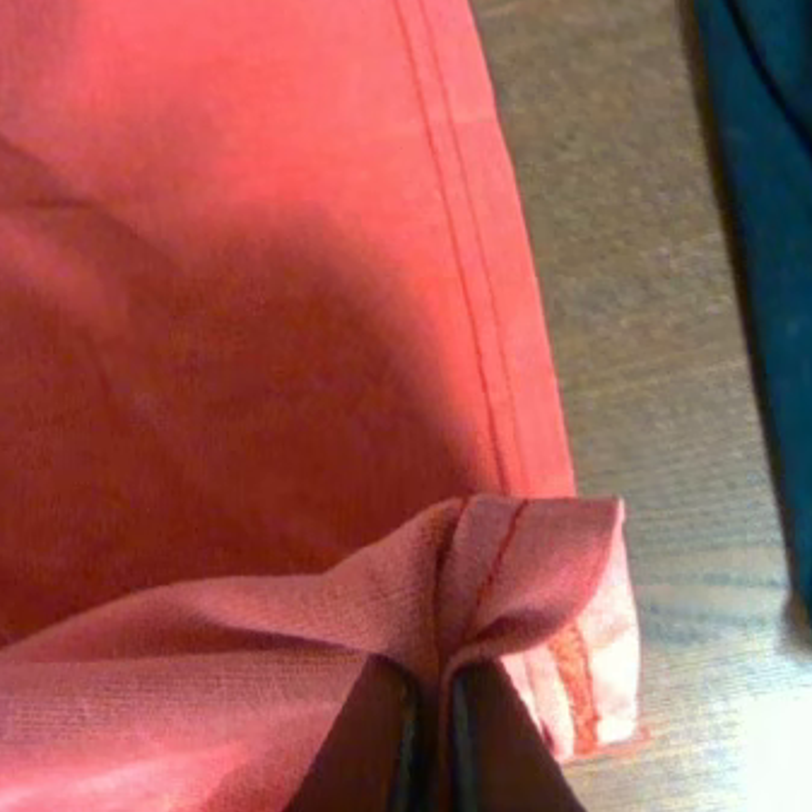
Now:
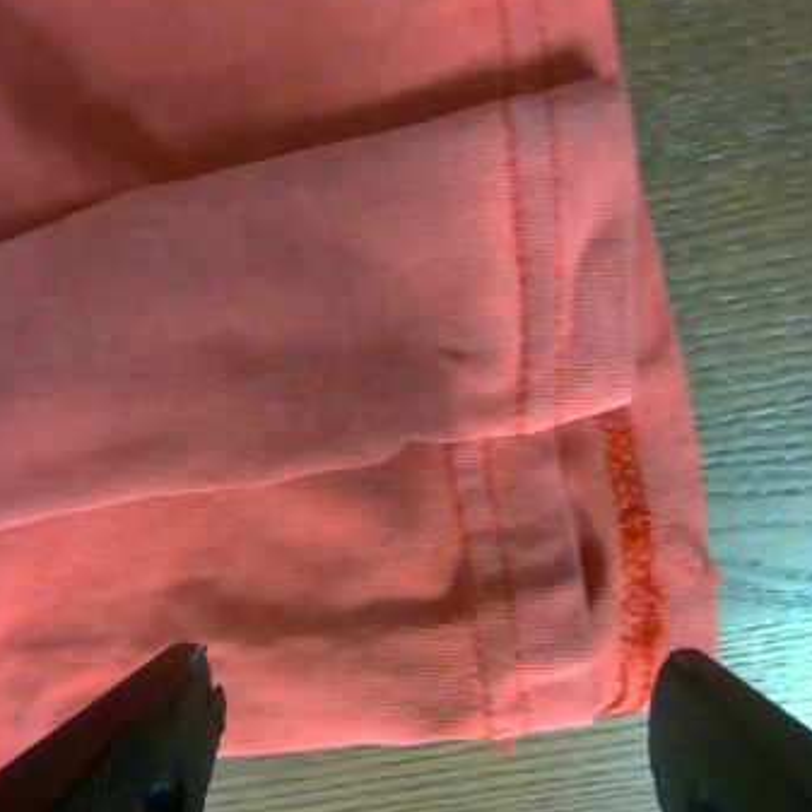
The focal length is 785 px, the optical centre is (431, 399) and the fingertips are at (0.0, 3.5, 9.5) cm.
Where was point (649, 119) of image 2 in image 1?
[556, 296]
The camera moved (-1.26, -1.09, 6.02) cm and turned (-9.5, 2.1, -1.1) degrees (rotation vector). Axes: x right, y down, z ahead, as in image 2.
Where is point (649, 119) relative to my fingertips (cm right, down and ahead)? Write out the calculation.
Match in image 1: (556, 296)
Lens distortion: small
Without the rotation = (556, 296) rotated by (9.5, -2.1, 1.1) degrees = (534, 163)
Disparity in x = 534 − 649 = -115 px
Pixels from centre = 534 − 431 = 103 px
Depth = (focal length × move right − pixels from centre × move ahead) ÷ disparity = (785 × (-1.26) − 103 × 6.02) ÷ (-115) = (-989.1 − 620.06) ÷ (-115) = -1609.16 ÷ (-115) = 14.0 cm
Right of the camera = (x − centre x) × depth ÷ focal length = (649 − 431) × 14.0 ÷ 785 = 3.9 cm
Down from the camera = (y − centre y) × depth ÷ focal length = (119 − 399) × 14.0 ÷ 785 = -5.0 cm
Offset = (right, down, depth) − fingertips = (3.9, -5.0, 14.0) − (0.0, 3.5, 9.5) = (3.9, -8.5, 4.5) cm
Would the fingertips close on that exact spot? no
